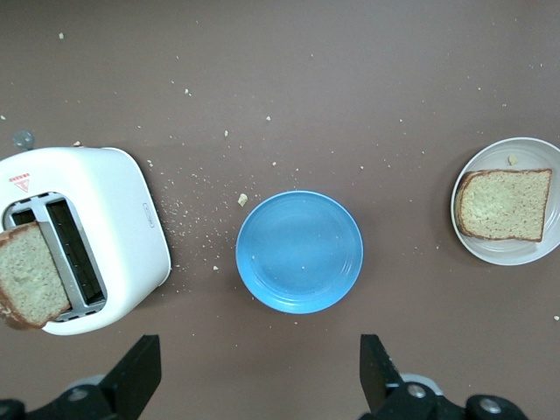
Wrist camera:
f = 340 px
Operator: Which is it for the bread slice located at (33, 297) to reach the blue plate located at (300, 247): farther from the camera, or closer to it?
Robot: Farther
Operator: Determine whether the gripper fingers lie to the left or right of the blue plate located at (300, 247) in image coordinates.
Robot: Left
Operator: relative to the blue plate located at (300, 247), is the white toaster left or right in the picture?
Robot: Left
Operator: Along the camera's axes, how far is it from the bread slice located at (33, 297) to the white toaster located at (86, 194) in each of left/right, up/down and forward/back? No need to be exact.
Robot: 2 inches right / 4 inches up / 1 inch forward
